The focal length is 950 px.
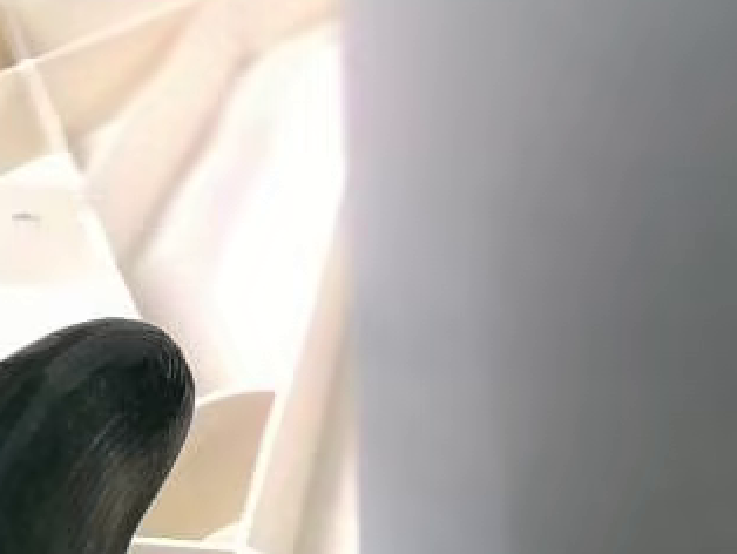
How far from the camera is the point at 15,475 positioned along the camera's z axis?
2.68 inches

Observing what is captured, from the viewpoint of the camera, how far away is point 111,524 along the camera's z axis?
0.076m

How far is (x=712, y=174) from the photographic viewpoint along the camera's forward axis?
1.79 inches

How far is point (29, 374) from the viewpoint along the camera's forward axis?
78 millimetres

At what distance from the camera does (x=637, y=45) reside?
0.044 meters

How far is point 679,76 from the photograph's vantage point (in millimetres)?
44

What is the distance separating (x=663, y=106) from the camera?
45 mm

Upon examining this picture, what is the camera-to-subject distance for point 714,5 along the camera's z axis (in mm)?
43
